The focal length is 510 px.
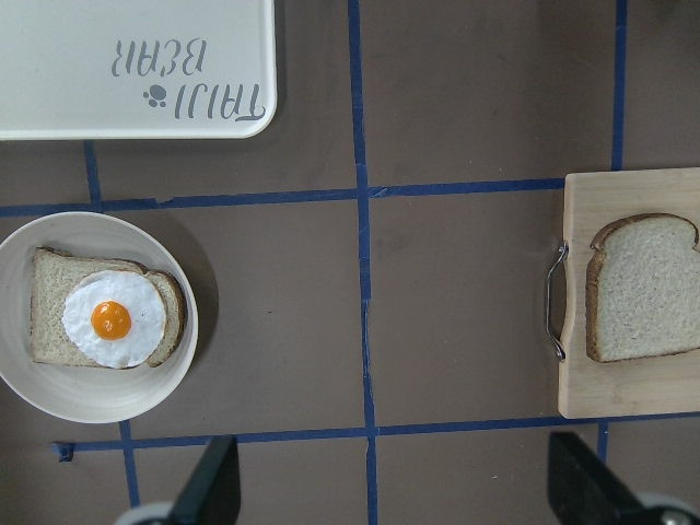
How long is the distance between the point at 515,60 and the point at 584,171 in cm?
12.0

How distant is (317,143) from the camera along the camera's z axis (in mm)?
460

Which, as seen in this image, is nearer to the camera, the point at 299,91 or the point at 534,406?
the point at 299,91

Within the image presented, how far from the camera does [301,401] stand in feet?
1.65

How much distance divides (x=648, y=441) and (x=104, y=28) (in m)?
0.65

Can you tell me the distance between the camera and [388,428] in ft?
1.67

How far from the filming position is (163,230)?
470mm

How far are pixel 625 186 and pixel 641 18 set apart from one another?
5.88 inches

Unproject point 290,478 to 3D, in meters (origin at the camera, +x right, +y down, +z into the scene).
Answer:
(-0.068, 0.225, 0.517)

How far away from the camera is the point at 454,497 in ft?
1.72

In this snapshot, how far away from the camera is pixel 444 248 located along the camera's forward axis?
0.48 metres

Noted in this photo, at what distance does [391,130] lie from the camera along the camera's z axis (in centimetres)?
45.9

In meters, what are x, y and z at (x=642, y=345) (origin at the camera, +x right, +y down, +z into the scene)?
(0.268, 0.081, 0.472)

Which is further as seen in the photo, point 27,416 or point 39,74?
point 27,416

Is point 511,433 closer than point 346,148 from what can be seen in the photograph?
No

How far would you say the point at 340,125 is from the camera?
0.46 metres

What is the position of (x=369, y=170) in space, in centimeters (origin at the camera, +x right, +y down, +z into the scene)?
(1.2, -8.2, 46.5)

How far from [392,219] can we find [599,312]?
0.688ft

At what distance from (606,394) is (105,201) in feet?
1.68

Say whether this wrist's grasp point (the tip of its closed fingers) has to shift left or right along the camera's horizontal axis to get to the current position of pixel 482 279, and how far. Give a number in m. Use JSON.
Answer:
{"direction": "right", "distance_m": 0.110}

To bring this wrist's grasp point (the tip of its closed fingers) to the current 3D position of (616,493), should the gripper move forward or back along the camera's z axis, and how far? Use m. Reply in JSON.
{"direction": "back", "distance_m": 0.048}

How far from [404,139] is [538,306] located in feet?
0.68

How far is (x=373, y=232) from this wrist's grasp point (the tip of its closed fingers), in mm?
327

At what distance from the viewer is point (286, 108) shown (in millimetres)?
454

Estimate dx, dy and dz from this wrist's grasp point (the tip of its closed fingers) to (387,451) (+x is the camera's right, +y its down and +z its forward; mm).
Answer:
(21, 136, 355)
